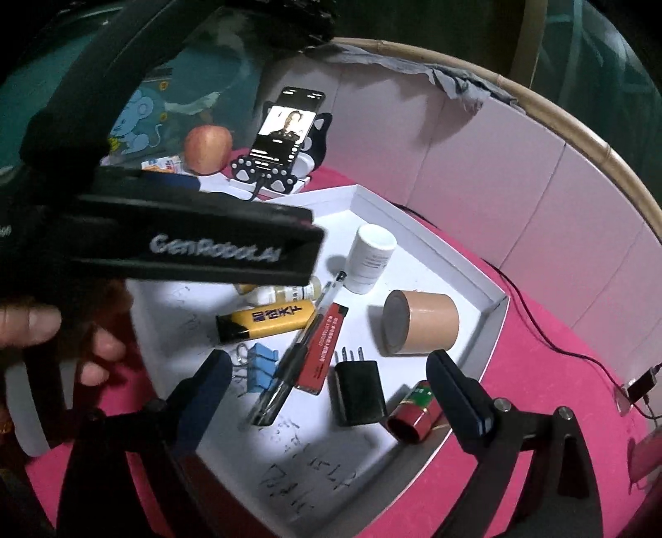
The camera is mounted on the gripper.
Input: Who is nearer to the camera, pixel (374, 364) or pixel (477, 95)?
Output: The closer one is pixel (374, 364).
Input: Is pixel (270, 255) in excess of 90 millimetres from the lens?
Output: No.
Input: Need the farther of pixel (430, 284) and pixel (191, 405) from the camera.
Output: Pixel (430, 284) sits farther back.
Input: Let me know the depth of pixel (143, 317). Give it in mm.
Output: It's about 151 millimetres away.
Input: What is the distance between the camera and pixel (485, 225), in mm?
Output: Close to 339 millimetres.
Input: Estimate the real-world distance between pixel (485, 225) and pixel (270, 255). Give it in mm.
Output: Somewhere around 386 millimetres.
